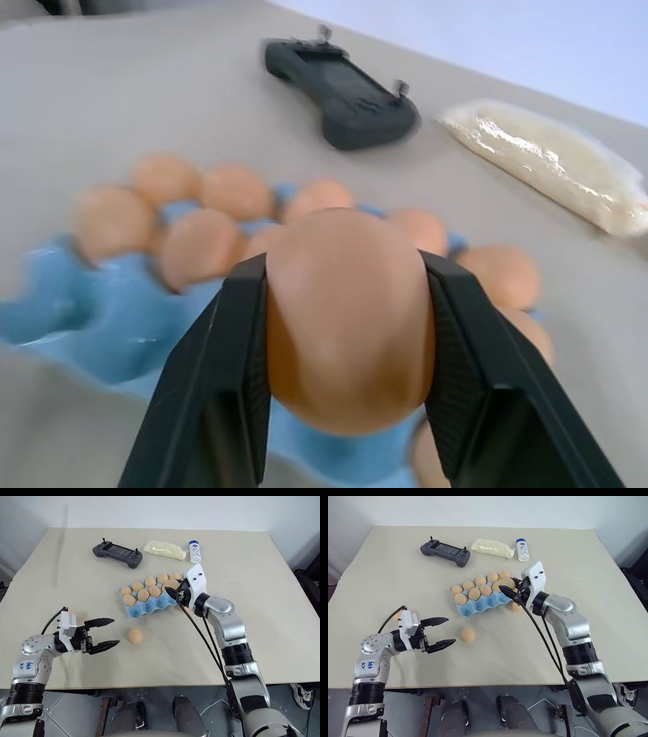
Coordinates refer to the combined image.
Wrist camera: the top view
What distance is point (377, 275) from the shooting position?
0.243 feet

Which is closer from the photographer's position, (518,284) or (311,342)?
(311,342)

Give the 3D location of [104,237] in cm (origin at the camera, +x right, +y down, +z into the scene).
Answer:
(-9.9, -0.4, 18.3)

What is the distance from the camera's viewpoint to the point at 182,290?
0.179 metres

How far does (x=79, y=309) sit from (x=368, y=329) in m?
0.165

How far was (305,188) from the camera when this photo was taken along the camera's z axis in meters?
0.242

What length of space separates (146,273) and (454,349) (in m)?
0.155

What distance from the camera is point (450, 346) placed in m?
0.068

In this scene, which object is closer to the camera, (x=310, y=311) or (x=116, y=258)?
(x=310, y=311)

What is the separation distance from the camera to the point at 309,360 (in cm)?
7.2

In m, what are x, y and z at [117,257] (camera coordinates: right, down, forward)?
(-0.094, 0.005, 0.185)

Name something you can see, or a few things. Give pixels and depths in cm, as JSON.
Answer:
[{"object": "smooth orange-tan egg", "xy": [348, 317], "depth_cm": 7.1}, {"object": "egg carton", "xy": [91, 315], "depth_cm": 17.9}]

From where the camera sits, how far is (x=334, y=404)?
72 millimetres

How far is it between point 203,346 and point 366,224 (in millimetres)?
41

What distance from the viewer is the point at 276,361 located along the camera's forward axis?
7.5 centimetres

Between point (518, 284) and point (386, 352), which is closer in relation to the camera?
point (386, 352)

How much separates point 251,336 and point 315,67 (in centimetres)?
39.8

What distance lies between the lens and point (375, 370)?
0.071 meters
